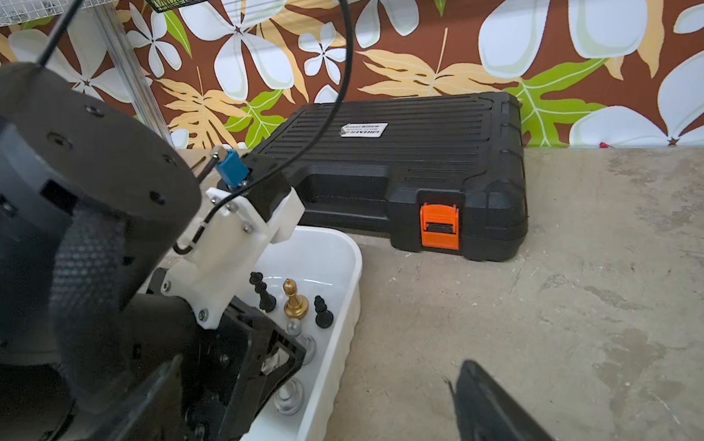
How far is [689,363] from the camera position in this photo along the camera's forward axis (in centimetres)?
27.5

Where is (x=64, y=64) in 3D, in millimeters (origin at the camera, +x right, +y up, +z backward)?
(-579, 291, -597)

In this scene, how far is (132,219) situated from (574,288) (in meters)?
0.36

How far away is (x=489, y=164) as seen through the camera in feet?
1.18

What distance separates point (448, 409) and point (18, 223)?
27.6 centimetres

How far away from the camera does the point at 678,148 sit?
0.47m

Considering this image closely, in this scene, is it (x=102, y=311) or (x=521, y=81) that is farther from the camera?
(x=521, y=81)

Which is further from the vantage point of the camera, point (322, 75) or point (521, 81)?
point (322, 75)

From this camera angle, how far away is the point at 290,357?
0.24 m

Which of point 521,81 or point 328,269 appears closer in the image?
point 328,269

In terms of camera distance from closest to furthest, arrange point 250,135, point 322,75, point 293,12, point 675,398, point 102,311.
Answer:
point 102,311, point 675,398, point 293,12, point 322,75, point 250,135

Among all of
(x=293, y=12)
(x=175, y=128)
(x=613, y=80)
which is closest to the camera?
(x=613, y=80)

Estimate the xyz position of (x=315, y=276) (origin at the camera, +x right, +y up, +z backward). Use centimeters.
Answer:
(-4.1, -5.4, -37.0)

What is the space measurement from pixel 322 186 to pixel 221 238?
249 millimetres

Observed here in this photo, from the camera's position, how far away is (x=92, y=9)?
0.62 metres

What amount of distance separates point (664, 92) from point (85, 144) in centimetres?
63.5

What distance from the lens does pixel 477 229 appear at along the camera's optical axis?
33.6 cm

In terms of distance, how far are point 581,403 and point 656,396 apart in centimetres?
4.7

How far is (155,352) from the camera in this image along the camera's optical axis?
14.7 centimetres

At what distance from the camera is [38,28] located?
1.786ft

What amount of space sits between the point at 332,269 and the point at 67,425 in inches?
9.82

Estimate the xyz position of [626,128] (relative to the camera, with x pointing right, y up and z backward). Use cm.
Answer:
(38.4, 12.4, -51.4)

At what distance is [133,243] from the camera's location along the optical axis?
3.41 inches
